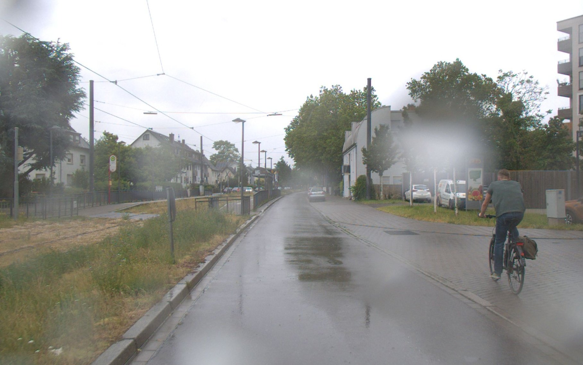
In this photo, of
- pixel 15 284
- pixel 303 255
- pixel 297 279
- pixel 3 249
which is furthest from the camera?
pixel 3 249

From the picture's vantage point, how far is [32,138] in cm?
3853

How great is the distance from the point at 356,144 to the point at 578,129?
106ft

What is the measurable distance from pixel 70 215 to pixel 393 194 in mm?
31376

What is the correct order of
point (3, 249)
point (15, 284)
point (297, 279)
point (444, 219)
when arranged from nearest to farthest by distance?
point (15, 284), point (297, 279), point (3, 249), point (444, 219)

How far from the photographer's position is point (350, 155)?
63.2 meters

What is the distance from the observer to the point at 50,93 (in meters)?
39.9

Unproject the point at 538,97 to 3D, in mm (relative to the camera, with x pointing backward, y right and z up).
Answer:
(-49124, 23563, 7723)

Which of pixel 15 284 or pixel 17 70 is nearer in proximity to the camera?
pixel 15 284

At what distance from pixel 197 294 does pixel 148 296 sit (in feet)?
2.89

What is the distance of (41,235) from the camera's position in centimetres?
1676

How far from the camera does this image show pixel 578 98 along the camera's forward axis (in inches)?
2594

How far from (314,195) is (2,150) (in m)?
28.7

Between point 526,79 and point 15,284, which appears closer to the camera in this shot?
point 15,284

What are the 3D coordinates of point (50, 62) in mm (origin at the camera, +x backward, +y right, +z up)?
(-38009, -17623, 8349)

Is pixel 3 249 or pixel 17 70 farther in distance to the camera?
pixel 17 70

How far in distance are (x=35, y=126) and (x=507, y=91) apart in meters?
41.9

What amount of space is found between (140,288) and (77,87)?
39.1 metres

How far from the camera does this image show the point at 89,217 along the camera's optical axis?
26.3 meters

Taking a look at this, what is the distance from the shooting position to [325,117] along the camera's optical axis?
7530 centimetres

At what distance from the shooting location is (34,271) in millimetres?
7363

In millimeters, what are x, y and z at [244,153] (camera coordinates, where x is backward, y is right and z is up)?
(-25766, -2331, 1394)

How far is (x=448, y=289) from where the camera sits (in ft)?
24.9
